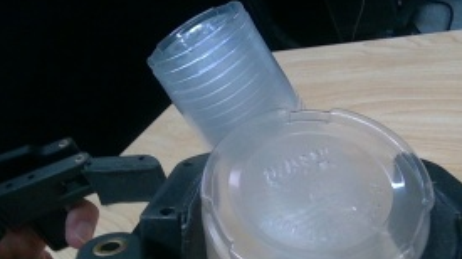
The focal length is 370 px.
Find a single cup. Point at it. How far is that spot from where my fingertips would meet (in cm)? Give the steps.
Where the fingertips would meet: pixel (297, 187), depth ≈ 11.2 cm
Single cup: pixel (316, 217), depth ≈ 8.1 cm
Forward = object depth − fingertip depth = 8.1 − 11.2 = -3.1 cm
Right of the fingertips ≈ 0.2 cm
Down from the fingertips ≈ 0.5 cm
Straight-line distance = √(forward² + right² + down²) = √((-3.1)² + 0.2² + 0.5²) = 3.1 cm
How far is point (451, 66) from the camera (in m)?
0.363
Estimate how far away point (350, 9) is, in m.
1.489
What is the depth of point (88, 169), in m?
0.174
